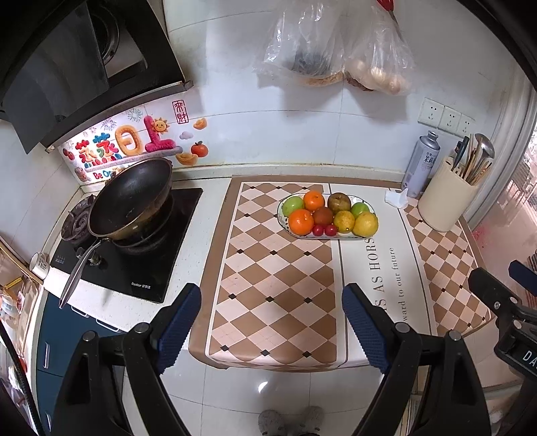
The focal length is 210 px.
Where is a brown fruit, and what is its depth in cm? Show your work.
Location: (339, 201)
Endpoints: (327, 206), (350, 199)
Size in the image = sqrt((350 - 327)**2 + (206 - 199)**2) = 24 px
Real size ~ 6.4 cm
Distance from the camera = focal length * real size / size in the image = 210 * 6.4 / 24 = 56.0 cm
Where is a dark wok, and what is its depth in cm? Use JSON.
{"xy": [132, 198], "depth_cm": 56.0}
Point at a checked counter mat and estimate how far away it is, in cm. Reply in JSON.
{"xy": [268, 285], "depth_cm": 45.0}
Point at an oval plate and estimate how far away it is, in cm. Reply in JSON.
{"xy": [335, 235], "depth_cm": 50.7}
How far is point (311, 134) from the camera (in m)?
0.566
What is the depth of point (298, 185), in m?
0.650
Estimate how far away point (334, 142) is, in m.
0.579
